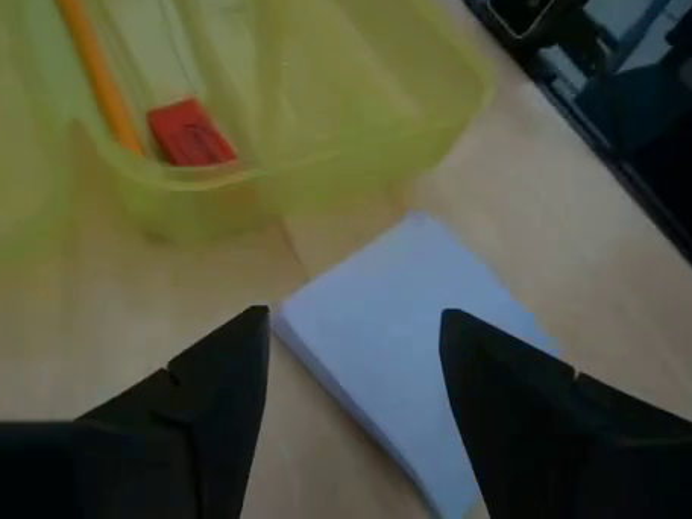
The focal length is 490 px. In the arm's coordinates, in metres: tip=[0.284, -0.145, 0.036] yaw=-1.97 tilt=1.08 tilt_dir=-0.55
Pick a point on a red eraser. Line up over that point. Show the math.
Red eraser: at (191, 132)
Spot straight below the gripper: (315, 409)
Gap right in the image ~ -0.051 m
Gap up in the image ~ 0.089 m
Image right, in the arm's axes = (cos(yaw), sin(yaw)) = (cos(-1.97), sin(-1.97)) = (-0.389, -0.921)
Image up, in the arm's axes = (-sin(yaw), cos(yaw)) = (0.921, -0.389)
Move = gap right * image right + gap up * image up = -0.051 * (-0.389, -0.921) + 0.089 * (0.921, -0.389) = (0.102, 0.012) m
New position = tip + move = (0.284, -0.145) + (0.102, 0.012) = (0.386, -0.133) m
Distance to move = sqrt(0.102**2 + 0.012**2) = 0.103 m
Lined up before moving (within 0.02 m)? 0.103 >= 0.02, so no
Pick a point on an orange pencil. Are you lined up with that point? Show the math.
Orange pencil: at (91, 66)
Spot straight below the gripper: (315, 409)
Gap right in the image ~ -0.095 m
Gap up in the image ~ 0.124 m
Image right, in the arm's axes = (cos(yaw), sin(yaw)) = (cos(-1.97), sin(-1.97)) = (-0.389, -0.921)
Image up, in the arm's axes = (-sin(yaw), cos(yaw)) = (0.921, -0.389)
Move = gap right * image right + gap up * image up = -0.095 * (-0.389, -0.921) + 0.124 * (0.921, -0.389) = (0.151, 0.039) m
New position = tip + move = (0.284, -0.145) + (0.151, 0.039) = (0.435, -0.106) m
Distance to move = sqrt(0.151**2 + 0.039**2) = 0.156 m
Lined up (within 0.02 m)? 0.156 >= 0.02, so no
